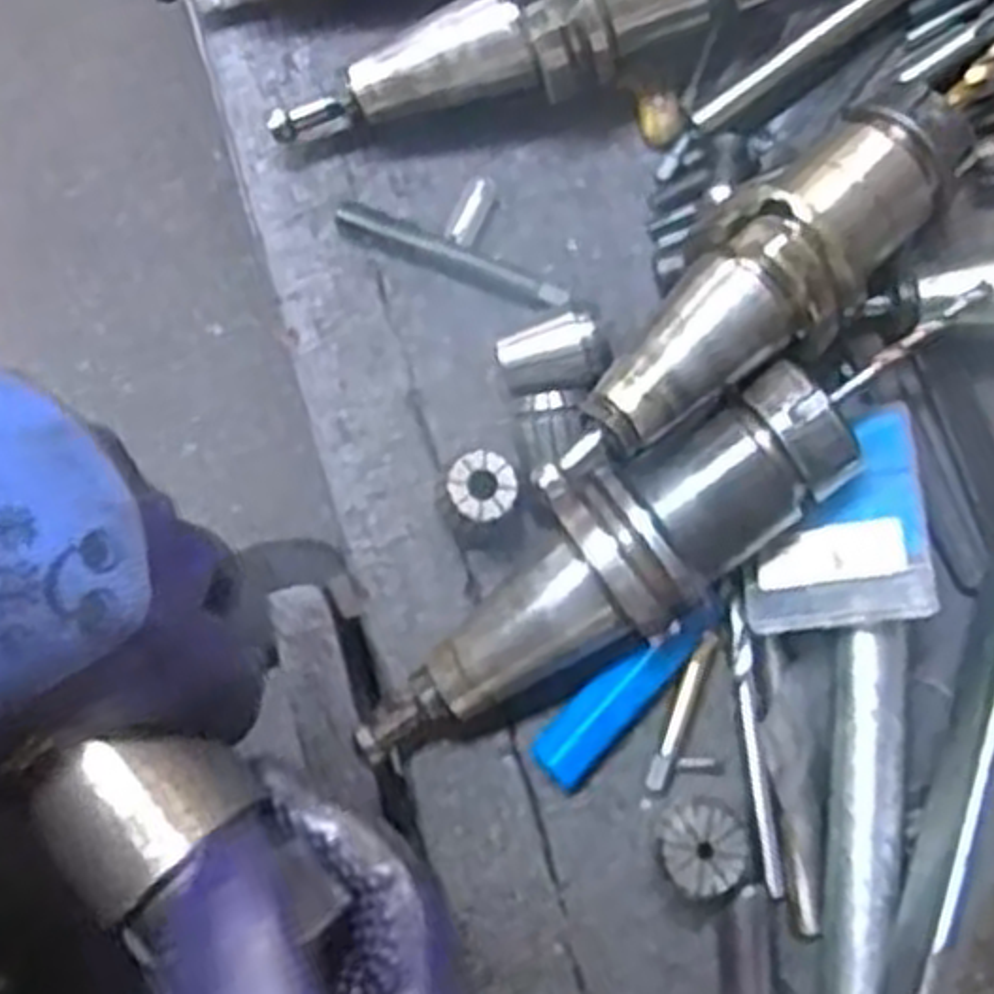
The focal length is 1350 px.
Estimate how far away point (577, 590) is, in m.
0.442
